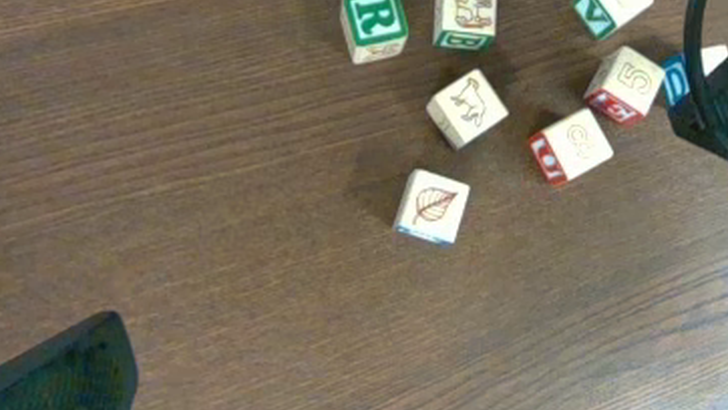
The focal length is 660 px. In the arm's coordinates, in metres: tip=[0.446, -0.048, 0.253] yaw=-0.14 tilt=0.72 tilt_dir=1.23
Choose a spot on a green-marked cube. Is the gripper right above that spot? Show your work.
Green-marked cube: pixel (373, 21)
Going straight down, the gripper lands at: (368, 297)
Offset right in the image ≈ -0.005 m
Offset up in the image ≈ 0.143 m
Image right, in the arm's axes = (cos(yaw), sin(yaw)) = (cos(-0.14), sin(-0.14)) = (0.990, -0.140)
Image up, in the arm's axes = (-sin(yaw), cos(yaw)) = (0.140, 0.990)
Move = offset right · image right + offset up · image up = -0.005 · (0.990, -0.140) + 0.143 · (0.140, 0.990) = (0.015, 0.142) m
Goal = tip + move = (0.446, -0.048) + (0.015, 0.142) = (0.461, 0.094) m
Distance to move = √(0.015² + 0.142²) = 0.143 m
Lined up (within 0.02 m)? 0.143 ≥ 0.02, so no
